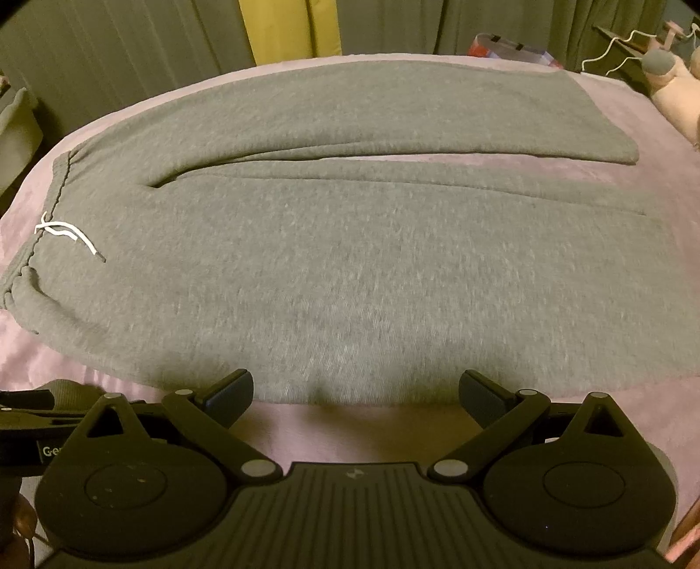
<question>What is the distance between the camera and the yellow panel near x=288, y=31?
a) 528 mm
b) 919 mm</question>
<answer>b</answer>
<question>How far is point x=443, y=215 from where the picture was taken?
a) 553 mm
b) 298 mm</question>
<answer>b</answer>
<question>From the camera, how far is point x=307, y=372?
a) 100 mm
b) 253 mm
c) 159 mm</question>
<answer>b</answer>
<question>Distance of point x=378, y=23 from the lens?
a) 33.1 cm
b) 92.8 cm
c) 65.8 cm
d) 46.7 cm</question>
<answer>b</answer>
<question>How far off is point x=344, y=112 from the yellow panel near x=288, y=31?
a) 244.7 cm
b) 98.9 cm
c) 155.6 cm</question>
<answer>b</answer>
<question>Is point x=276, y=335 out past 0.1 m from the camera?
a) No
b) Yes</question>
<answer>b</answer>
